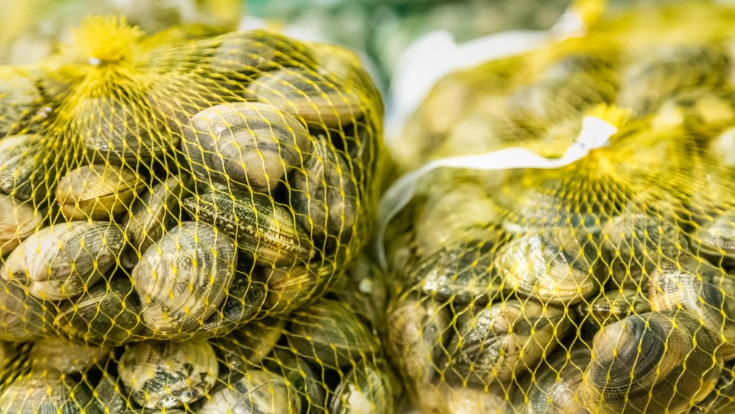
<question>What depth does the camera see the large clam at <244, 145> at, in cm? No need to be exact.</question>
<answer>23</answer>
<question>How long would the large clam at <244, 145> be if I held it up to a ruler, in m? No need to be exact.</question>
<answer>0.04</answer>
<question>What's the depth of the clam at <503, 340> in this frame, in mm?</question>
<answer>238</answer>
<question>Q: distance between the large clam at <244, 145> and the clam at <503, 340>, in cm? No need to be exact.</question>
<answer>10</answer>
